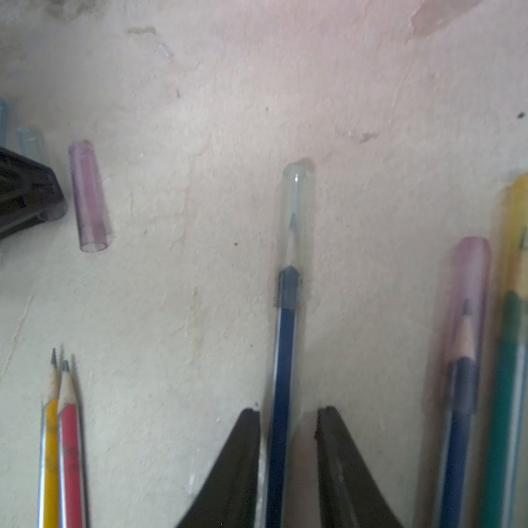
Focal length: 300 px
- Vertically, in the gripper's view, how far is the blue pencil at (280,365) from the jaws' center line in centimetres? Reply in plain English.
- Nudge it 1.3 cm up.
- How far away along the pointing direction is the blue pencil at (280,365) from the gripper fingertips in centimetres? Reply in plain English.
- Approx. 1.4 cm.
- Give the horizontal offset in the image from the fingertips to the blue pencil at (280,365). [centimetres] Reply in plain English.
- My estimate is 0.3 cm to the left.
